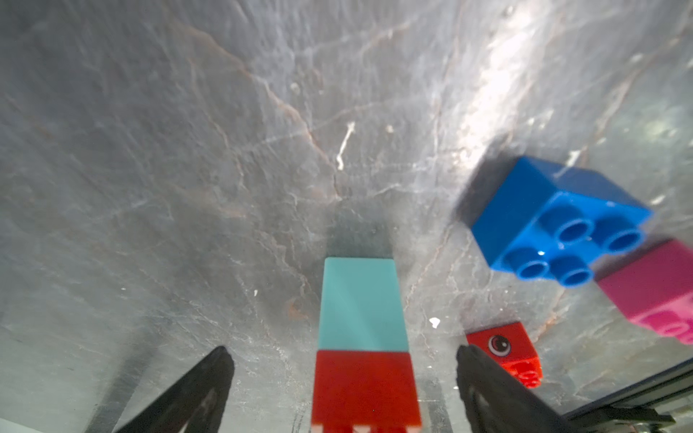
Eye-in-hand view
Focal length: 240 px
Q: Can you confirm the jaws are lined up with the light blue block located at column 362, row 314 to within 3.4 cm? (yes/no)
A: yes
